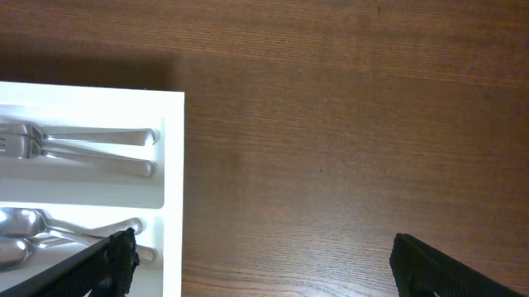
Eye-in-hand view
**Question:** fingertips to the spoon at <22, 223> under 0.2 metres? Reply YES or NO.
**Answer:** NO

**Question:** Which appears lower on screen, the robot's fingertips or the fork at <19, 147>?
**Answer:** the robot's fingertips

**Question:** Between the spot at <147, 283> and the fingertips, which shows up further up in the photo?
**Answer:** the fingertips

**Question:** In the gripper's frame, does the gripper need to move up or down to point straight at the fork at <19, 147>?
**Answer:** down

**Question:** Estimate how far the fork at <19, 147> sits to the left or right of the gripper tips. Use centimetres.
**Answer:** 27.2 to the left

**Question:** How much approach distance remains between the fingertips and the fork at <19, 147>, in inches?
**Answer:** 7.7

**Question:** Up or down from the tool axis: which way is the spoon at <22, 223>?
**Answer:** down

